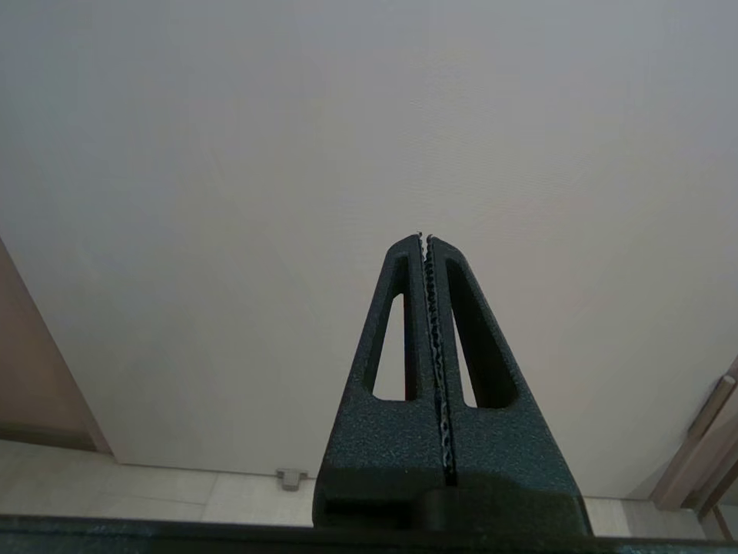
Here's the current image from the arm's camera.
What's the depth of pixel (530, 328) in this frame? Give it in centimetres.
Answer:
about 59.9 cm
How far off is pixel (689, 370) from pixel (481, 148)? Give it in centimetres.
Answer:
about 39.9 cm
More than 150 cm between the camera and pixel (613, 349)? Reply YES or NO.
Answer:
NO
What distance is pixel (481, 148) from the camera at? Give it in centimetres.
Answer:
about 47.4 cm
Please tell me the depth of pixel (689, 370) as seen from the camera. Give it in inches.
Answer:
about 24.0 in
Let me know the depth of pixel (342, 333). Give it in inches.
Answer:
about 25.1 in
